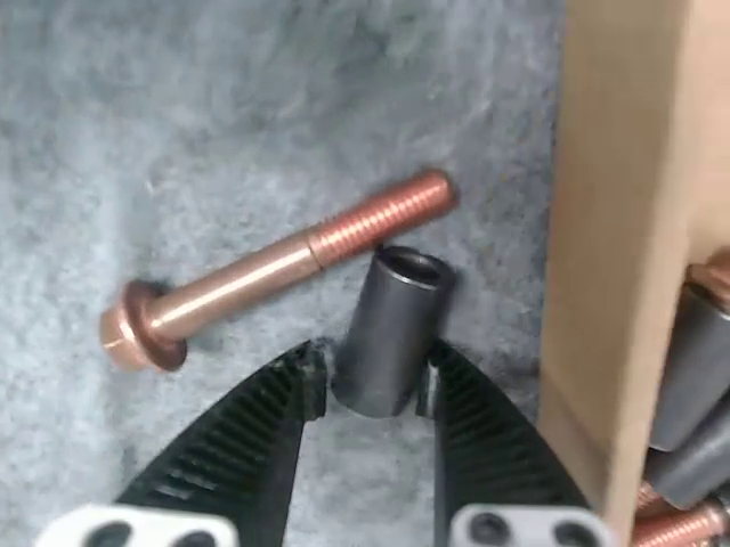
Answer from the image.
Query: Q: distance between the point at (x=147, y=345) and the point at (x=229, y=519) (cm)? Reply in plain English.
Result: ~4.6 cm
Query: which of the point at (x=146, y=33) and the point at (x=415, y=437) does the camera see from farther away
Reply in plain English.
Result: It would be the point at (x=415, y=437).
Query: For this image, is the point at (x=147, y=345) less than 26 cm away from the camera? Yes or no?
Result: Yes
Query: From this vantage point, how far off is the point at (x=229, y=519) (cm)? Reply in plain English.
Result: Close to 7.8 cm.
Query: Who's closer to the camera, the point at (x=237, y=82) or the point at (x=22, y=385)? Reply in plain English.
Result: That would be the point at (x=237, y=82).
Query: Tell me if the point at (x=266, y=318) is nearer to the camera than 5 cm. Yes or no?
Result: No
